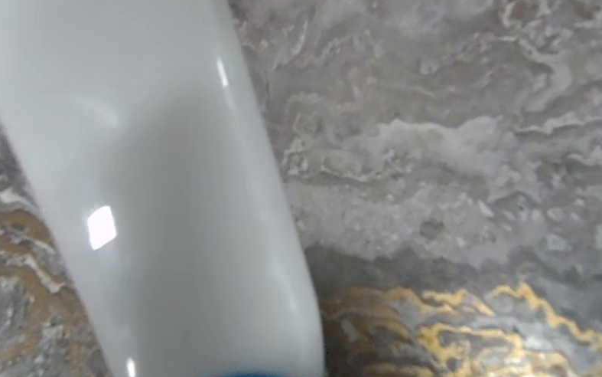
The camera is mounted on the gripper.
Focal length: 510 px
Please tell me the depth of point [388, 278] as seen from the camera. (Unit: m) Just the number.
0.11
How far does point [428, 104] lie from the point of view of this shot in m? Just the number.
0.11
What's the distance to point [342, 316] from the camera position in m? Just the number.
0.11
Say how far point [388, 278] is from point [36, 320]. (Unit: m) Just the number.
0.08
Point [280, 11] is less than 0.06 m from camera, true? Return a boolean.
false
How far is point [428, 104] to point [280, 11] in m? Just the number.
0.04
